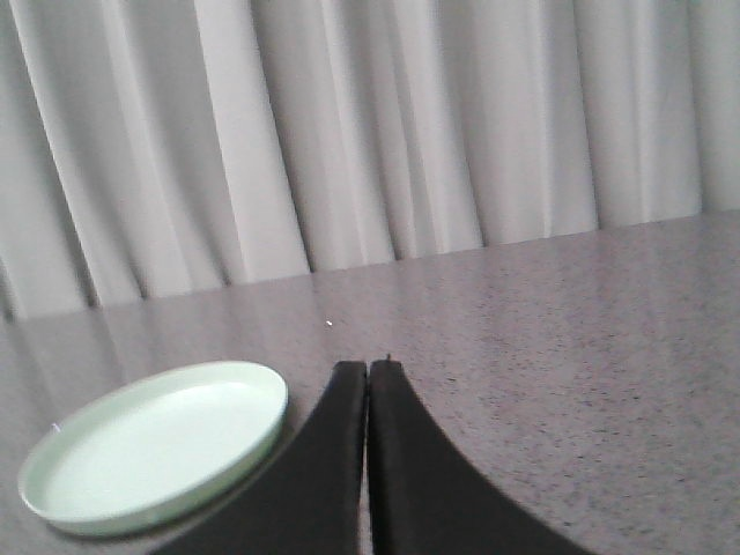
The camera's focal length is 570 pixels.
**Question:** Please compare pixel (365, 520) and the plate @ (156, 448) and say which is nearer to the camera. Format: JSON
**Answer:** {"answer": "pixel (365, 520)"}

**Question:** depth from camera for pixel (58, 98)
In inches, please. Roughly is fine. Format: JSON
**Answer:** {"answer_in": 30}

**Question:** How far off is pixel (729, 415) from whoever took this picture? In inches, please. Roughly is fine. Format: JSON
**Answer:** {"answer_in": 14}

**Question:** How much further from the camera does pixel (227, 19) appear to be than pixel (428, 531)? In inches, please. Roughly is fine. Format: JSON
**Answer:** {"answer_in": 26}

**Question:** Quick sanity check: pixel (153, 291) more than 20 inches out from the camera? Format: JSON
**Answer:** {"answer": true}

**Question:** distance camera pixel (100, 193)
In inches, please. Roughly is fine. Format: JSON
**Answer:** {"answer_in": 31}

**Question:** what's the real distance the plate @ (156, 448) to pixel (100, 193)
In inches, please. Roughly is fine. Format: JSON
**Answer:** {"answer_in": 19}

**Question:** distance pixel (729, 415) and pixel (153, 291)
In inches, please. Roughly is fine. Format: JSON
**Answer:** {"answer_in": 28}

